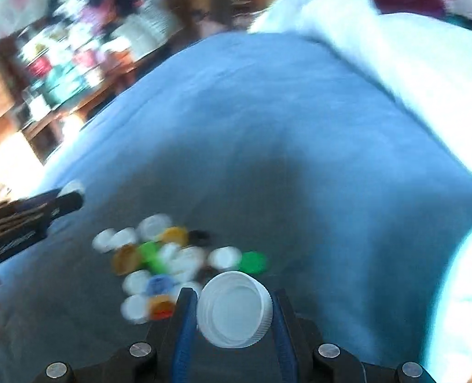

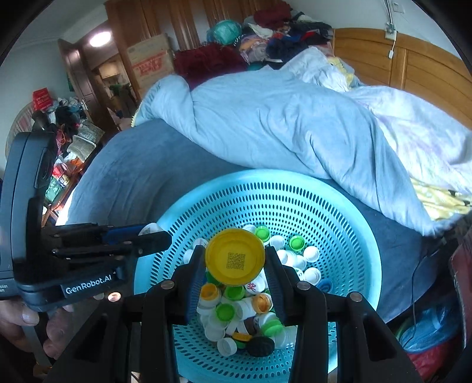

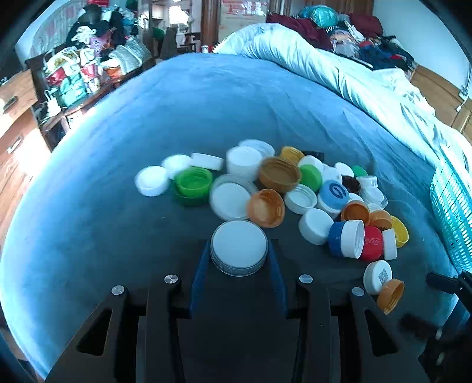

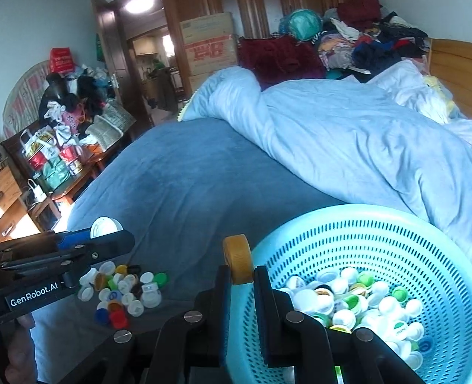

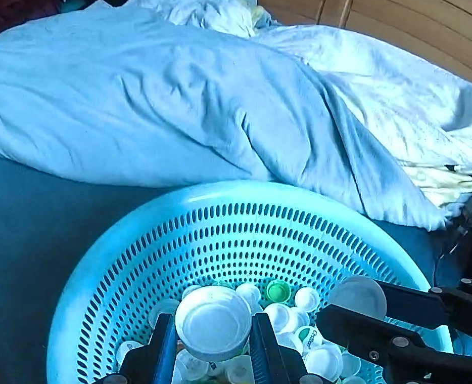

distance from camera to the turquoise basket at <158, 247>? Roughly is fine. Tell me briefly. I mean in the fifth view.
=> The turquoise basket at <158, 247> sits 31 centimeters from the camera.
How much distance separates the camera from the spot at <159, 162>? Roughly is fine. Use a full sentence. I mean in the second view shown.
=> The image puts the spot at <159, 162> at a depth of 67 centimeters.
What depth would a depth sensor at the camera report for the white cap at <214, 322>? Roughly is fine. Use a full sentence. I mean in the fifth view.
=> The range from the camera to the white cap at <214, 322> is 11 centimeters.
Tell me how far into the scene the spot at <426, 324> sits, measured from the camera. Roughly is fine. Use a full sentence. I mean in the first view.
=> From where the picture was taken, the spot at <426, 324> is about 22 centimeters away.
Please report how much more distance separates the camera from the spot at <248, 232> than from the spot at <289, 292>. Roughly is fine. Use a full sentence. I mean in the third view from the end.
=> The spot at <248, 232> is farther from the camera than the spot at <289, 292> by 5 centimeters.
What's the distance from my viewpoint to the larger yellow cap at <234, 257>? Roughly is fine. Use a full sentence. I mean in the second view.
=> The range from the camera to the larger yellow cap at <234, 257> is 12 centimeters.
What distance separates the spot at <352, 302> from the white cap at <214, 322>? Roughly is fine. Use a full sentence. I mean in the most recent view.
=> Taking depth into account, the spot at <352, 302> and the white cap at <214, 322> are 8 centimeters apart.
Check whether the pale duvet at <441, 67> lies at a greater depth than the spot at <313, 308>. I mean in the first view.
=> yep
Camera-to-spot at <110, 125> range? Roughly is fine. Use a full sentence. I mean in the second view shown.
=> From where the picture was taken, the spot at <110, 125> is about 214 centimeters away.
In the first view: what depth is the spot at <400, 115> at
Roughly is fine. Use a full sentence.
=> The camera is separated from the spot at <400, 115> by 53 centimeters.
